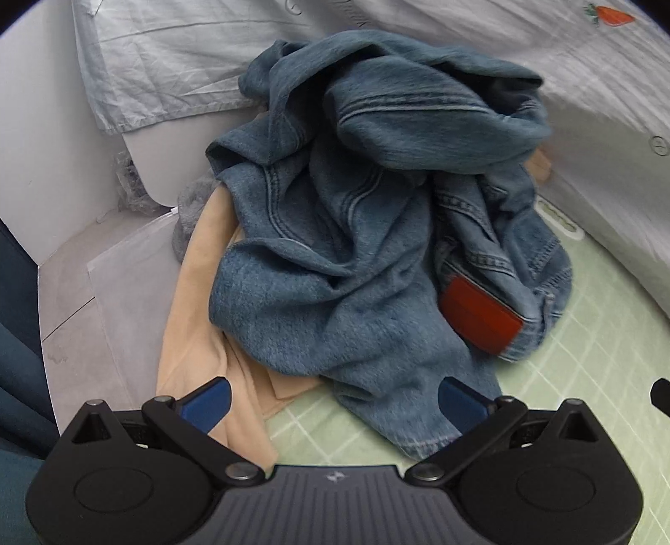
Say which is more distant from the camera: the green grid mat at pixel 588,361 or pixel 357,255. The green grid mat at pixel 588,361
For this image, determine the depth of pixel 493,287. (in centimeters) Around 21.2 cm
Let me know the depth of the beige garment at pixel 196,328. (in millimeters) Around 206 mm
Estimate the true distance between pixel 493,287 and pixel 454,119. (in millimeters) Around 123 mm
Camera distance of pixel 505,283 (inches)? Around 8.1 in
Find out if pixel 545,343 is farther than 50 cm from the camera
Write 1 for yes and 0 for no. 0
